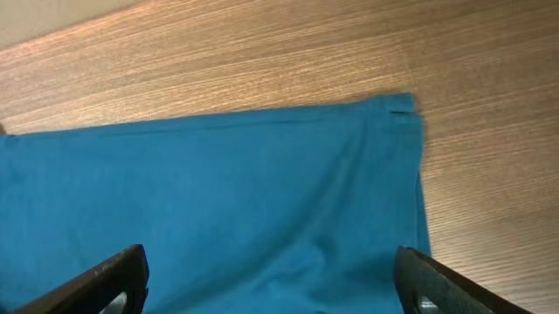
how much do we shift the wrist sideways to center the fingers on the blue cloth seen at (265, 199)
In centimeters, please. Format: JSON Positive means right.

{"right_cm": -1.3}

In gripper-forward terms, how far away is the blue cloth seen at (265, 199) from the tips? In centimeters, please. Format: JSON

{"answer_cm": 16.5}

